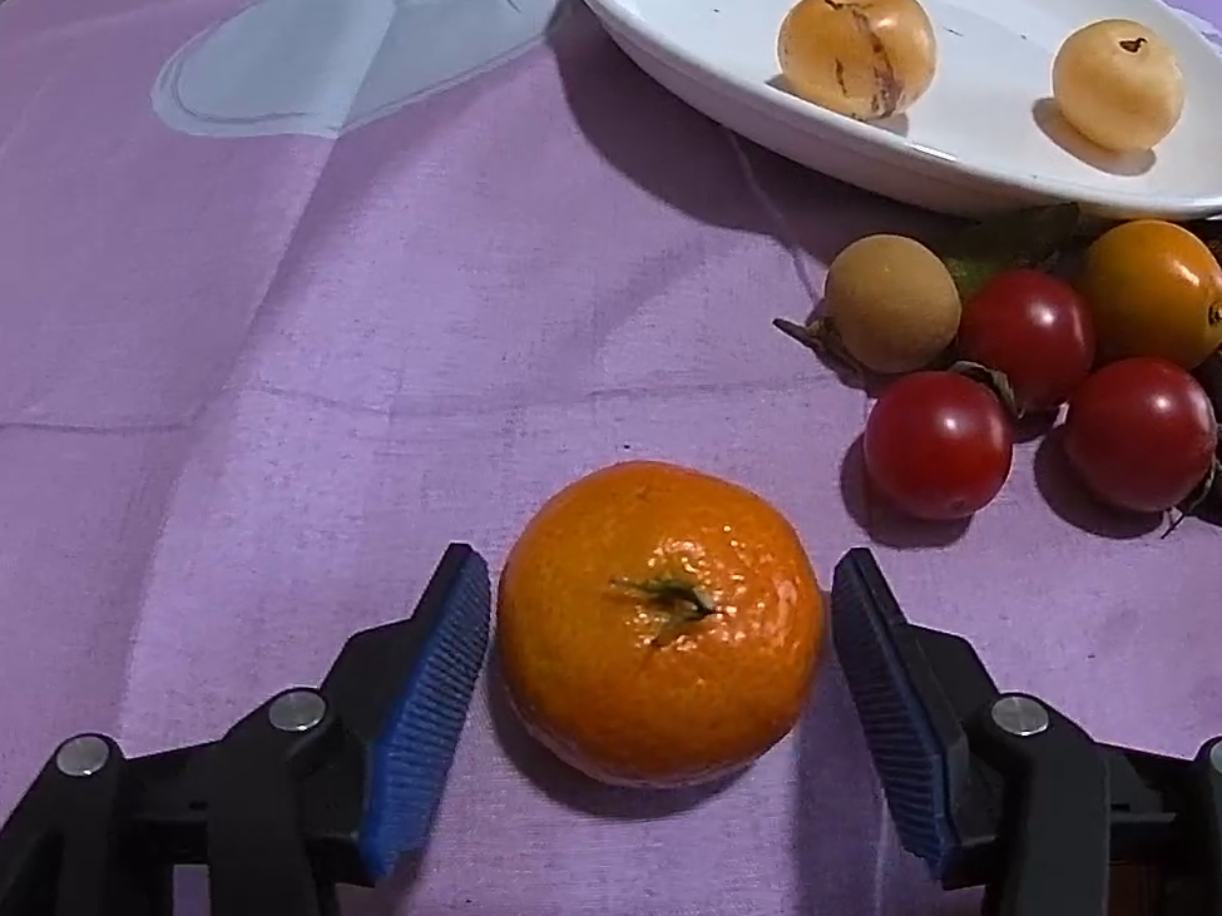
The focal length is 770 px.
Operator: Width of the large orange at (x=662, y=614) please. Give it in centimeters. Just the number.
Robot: 4.3
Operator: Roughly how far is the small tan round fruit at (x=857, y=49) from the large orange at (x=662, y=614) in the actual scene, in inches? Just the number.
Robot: 6.0
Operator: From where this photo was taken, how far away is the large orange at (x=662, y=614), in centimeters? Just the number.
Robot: 8.9
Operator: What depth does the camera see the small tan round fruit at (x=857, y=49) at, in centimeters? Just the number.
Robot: 18.0
